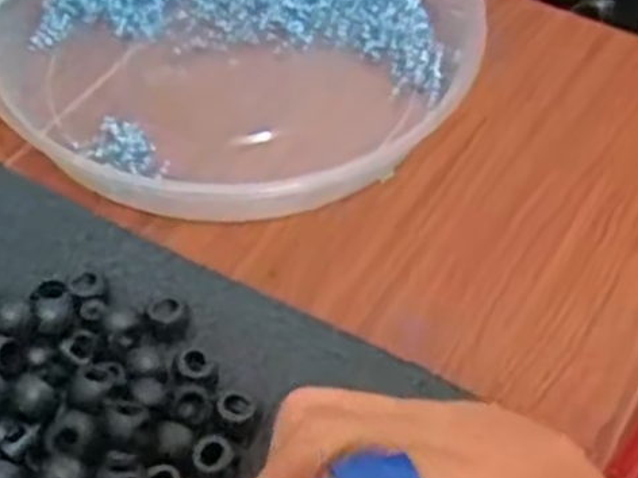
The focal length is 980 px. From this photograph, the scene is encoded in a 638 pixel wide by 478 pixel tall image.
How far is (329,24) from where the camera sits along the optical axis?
50.3 cm

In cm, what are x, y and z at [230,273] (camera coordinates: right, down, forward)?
(-3.8, 1.5, 41.3)

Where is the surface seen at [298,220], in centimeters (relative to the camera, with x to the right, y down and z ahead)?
(-0.9, -0.8, 43.0)

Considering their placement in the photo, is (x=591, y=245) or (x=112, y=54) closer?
(x=591, y=245)

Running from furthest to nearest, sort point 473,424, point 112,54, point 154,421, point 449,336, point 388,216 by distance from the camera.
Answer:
point 112,54, point 388,216, point 449,336, point 154,421, point 473,424

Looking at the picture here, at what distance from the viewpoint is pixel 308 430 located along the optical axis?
238mm

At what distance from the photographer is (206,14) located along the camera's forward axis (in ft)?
1.673

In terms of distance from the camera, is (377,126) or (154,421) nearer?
(154,421)

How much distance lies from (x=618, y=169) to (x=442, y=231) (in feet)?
0.291

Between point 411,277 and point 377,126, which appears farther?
point 377,126

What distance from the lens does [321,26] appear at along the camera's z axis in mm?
503

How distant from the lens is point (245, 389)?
1.194 feet

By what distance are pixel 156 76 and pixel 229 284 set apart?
14.1 cm

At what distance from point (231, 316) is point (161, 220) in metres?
0.064

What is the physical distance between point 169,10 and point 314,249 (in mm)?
169

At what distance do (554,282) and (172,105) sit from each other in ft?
0.644

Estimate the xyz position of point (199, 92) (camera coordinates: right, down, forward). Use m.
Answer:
(-0.059, -0.072, 0.480)

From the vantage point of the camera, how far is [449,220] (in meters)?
0.437

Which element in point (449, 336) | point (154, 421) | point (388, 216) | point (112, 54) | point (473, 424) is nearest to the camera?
point (473, 424)

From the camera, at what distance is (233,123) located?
1.549 ft

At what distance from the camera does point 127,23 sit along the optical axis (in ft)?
1.656

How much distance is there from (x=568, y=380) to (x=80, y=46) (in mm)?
289

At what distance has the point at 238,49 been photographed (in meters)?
0.497
